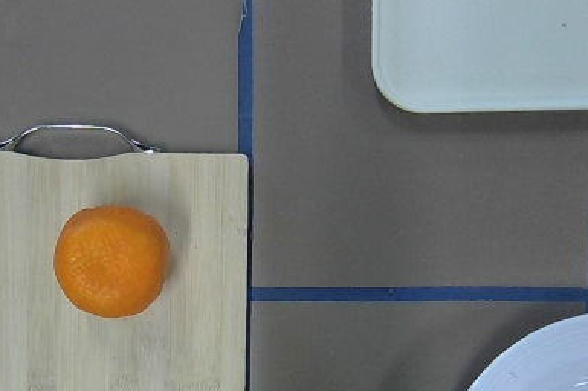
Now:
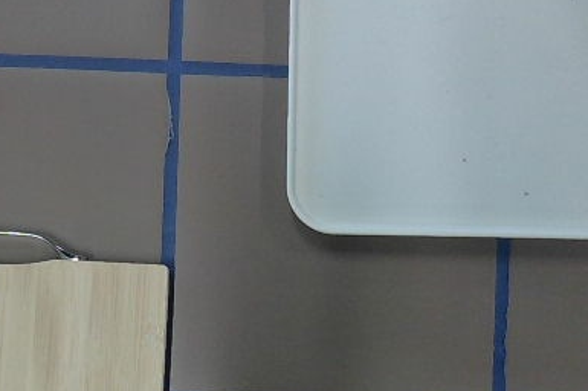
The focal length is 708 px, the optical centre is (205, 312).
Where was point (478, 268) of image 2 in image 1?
[577, 143]
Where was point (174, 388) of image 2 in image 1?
[257, 283]
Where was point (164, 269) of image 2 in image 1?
[243, 158]
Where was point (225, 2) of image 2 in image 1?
out of view
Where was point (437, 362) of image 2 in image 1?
[531, 246]
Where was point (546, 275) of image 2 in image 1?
out of view
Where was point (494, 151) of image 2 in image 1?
out of view
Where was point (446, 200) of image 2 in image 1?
[544, 71]
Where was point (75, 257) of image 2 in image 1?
[149, 149]
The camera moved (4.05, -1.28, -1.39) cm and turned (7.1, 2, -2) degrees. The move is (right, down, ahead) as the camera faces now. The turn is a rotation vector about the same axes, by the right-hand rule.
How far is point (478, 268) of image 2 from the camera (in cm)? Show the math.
Match in image 1: (577, 143)
Lens distortion: small
Without the rotation = (577, 143) rotated by (-7.1, -2, 2) degrees = (543, 248)
Parallax in x = 543 - 478 = 65 px
Pixels from centre = 543 - 205 = 338 px
Depth = (focal length · move right - pixels from centre · move ahead) / parallax = (708 · 4.05 - 338 · (-1.39)) / 65 = (2867.4 - (-469.82)) / 65 = 3337.22 / 65 = 51.3 cm
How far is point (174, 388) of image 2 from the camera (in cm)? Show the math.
Match in image 1: (257, 283)
Lens distortion: small
Without the rotation = (257, 283) rotated by (-7.1, -2, 2) degrees = (232, 372)
Parallax in x = 232 - 174 = 58 px
Pixels from centre = 232 - 205 = 27 px
Depth = (focal length · move right - pixels from centre · move ahead) / parallax = (708 · 4.05 - 27 · (-1.39)) / 58 = (2867.4 - (-37.53)) / 58 = 2904.93 / 58 = 50.1 cm
